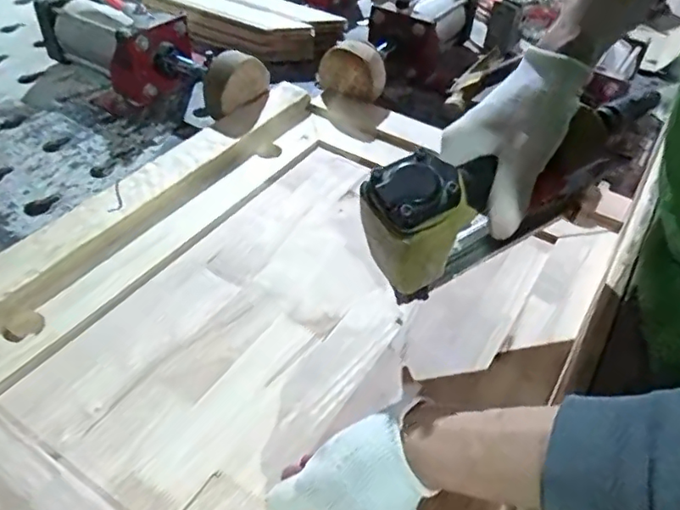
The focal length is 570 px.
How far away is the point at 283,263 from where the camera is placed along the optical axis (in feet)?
1.961

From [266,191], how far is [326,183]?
7.1cm

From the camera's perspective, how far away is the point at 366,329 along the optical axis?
541mm

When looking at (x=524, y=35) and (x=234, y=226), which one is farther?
(x=524, y=35)

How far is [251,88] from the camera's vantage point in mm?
747

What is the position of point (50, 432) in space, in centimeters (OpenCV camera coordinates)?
(-22.0, 13.4, 44.6)

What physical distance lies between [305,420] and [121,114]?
532mm

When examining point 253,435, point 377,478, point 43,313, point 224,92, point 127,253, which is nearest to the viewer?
point 377,478

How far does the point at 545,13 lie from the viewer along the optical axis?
0.956 m

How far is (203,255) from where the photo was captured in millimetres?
595

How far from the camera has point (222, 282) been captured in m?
0.572

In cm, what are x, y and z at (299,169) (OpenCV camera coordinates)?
(-5.0, -10.6, 70.6)

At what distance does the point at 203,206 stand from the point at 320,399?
27.2cm

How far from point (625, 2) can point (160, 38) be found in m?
0.602

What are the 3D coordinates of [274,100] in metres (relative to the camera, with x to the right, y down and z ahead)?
(-0.088, -0.207, 0.762)

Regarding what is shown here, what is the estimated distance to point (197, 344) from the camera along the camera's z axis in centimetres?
51.6

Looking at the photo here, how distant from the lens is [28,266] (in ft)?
1.730

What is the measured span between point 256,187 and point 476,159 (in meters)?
0.331

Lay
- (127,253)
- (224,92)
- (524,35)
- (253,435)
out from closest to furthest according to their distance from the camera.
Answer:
(253,435), (127,253), (224,92), (524,35)

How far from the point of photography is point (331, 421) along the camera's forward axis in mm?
469

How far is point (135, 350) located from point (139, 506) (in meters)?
0.139

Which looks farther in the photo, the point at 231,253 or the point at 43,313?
the point at 231,253

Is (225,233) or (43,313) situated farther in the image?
(225,233)
